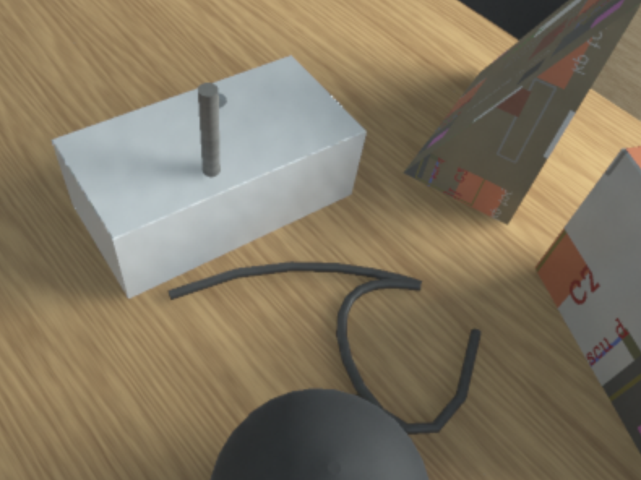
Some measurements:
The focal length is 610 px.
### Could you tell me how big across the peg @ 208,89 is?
7 mm

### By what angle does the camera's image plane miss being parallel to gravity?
52 degrees

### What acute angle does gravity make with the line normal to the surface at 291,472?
22 degrees

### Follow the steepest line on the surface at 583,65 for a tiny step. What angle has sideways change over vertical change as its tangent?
0 degrees

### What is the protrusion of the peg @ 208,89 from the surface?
40 mm

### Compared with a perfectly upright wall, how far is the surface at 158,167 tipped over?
90 degrees

